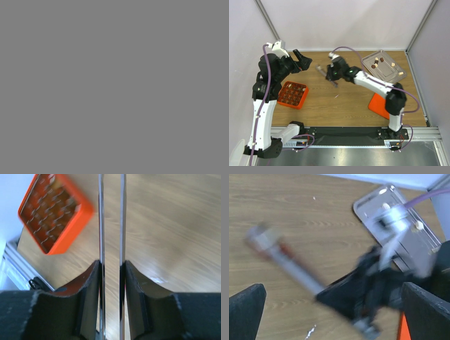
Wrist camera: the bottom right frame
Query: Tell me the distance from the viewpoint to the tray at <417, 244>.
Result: 33.4 inches
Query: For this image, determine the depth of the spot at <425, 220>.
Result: 36.9 inches
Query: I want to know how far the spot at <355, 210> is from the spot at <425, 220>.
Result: 13.3 inches
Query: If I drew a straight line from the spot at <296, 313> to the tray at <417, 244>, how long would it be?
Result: 20.1 inches
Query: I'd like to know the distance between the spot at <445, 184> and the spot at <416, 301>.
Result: 40.7 inches
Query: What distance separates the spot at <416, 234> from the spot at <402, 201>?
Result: 5.4 inches
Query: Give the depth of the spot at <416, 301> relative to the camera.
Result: 4.9 inches
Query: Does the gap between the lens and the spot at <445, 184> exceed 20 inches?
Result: Yes
